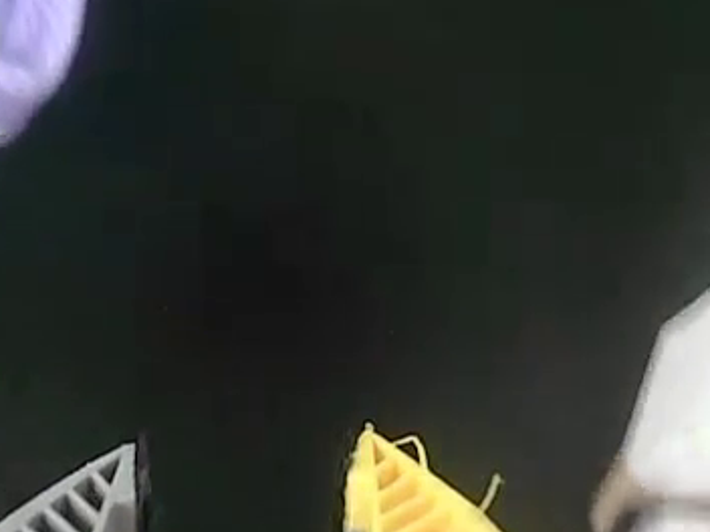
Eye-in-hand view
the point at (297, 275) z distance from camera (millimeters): 312
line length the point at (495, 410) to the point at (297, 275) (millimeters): 80
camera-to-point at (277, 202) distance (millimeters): 326
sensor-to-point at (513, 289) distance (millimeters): 307
